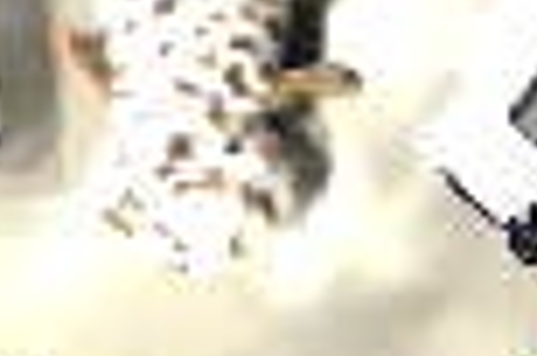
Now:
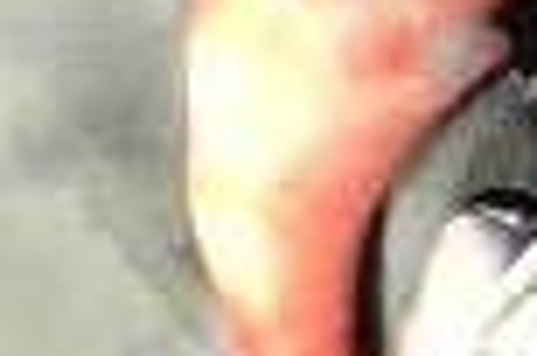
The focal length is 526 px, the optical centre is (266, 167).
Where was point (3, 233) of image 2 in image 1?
[464, 284]
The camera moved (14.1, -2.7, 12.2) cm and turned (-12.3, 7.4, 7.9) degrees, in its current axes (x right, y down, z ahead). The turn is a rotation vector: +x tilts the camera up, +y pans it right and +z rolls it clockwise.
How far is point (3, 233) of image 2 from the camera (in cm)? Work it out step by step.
Same point in image 1: (464, 284)
Lens distortion: too large to triangulate
Depth ≈ 13.9 cm
